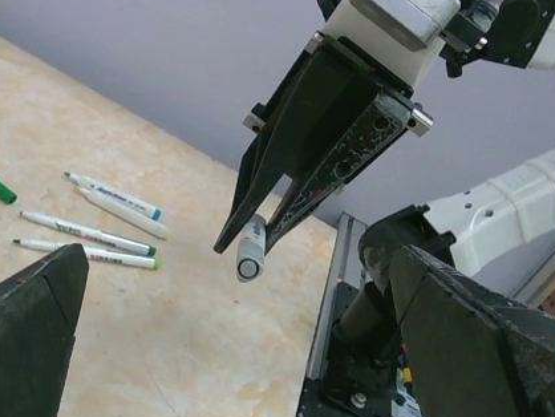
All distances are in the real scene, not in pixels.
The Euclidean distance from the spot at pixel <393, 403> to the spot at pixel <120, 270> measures 28.2 cm.
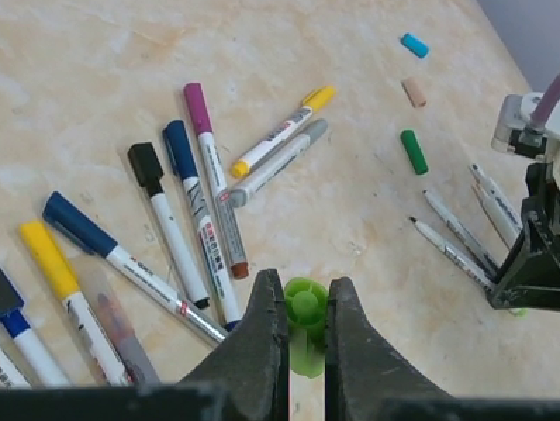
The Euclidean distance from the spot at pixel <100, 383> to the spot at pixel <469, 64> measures 55.9 cm.
